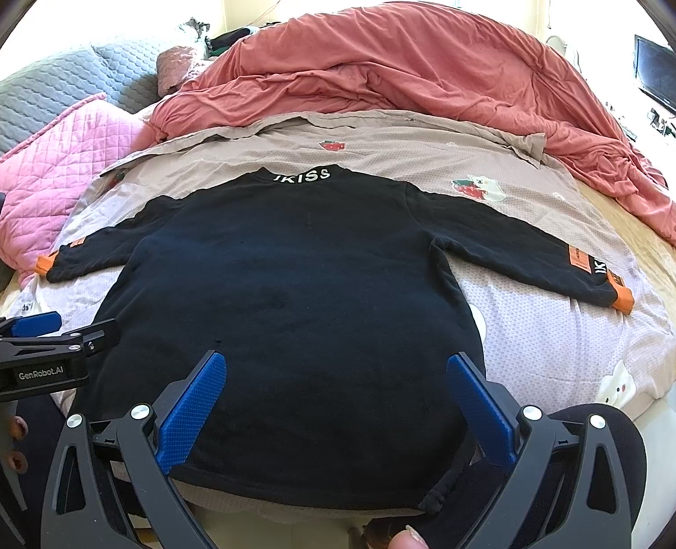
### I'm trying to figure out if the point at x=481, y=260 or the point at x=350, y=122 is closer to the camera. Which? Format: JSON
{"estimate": "point at x=481, y=260"}

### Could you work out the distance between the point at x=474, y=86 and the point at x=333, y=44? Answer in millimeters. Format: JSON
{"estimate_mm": 415}

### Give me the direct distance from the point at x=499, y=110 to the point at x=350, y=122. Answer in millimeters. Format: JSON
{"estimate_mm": 406}

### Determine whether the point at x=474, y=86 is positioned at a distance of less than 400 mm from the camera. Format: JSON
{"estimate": false}

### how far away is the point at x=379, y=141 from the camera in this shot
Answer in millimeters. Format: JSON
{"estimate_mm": 527}

